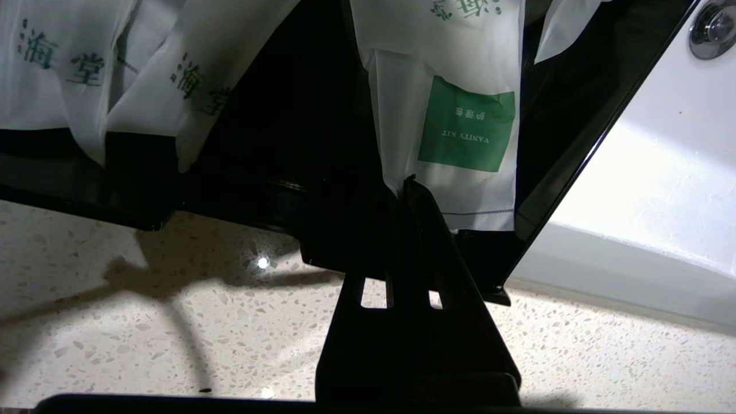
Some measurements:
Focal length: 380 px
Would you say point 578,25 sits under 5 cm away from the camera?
No.
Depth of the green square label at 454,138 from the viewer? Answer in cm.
13.4
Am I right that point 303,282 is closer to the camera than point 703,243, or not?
Yes.
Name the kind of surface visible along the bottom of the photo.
A pale speckled stone-like countertop
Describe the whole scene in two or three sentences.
A black gripper reaches toward a white packet with a green printed patch, held in a black tray or holder. More white packets with green Chinese characters are at the upper left. The tray sits on a pale speckled counter, beside a glossy white surface with a round metal fitting.
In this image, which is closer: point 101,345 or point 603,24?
point 603,24
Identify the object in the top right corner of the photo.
A round, shiny metal fitting
